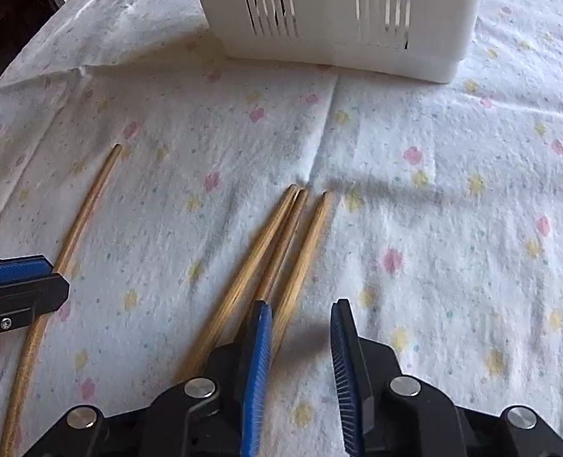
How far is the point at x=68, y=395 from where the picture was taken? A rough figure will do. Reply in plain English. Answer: Seen from the camera, the point at x=68, y=395 lies at a depth of 14 centimetres.
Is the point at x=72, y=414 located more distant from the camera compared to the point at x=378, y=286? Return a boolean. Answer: False
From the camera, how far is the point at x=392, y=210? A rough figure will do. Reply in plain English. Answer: In camera coordinates, the point at x=392, y=210 has a depth of 15 centimetres.
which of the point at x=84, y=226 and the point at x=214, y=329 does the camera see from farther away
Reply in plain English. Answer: Comparing the point at x=84, y=226 with the point at x=214, y=329, the object at greater depth is the point at x=84, y=226.
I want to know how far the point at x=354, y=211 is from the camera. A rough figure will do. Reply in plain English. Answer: The photo places the point at x=354, y=211 at a depth of 15 centimetres.
